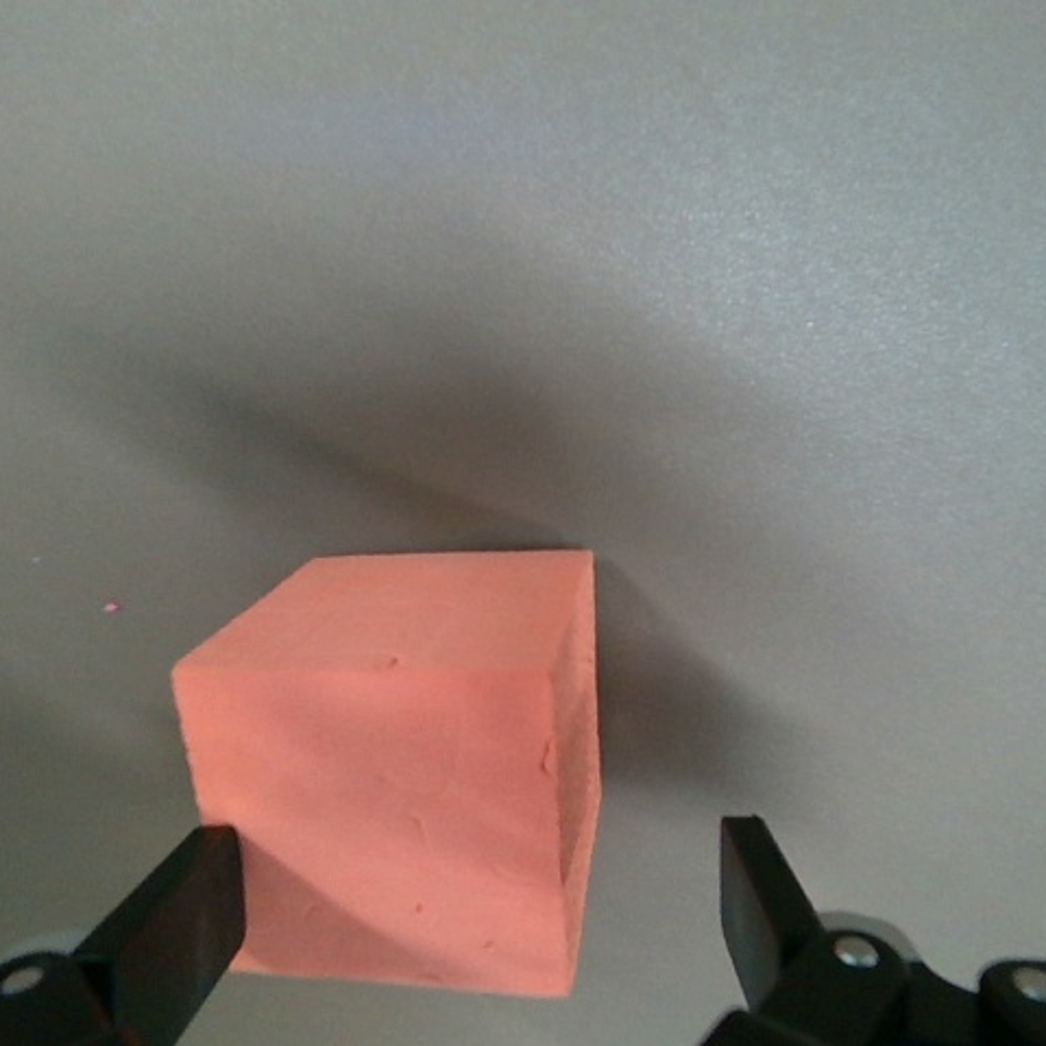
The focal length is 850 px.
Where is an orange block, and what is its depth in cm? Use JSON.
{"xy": [391, 720], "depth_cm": 13.2}
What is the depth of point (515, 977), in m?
0.138
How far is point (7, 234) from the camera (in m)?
0.178
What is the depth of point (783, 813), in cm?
18.9
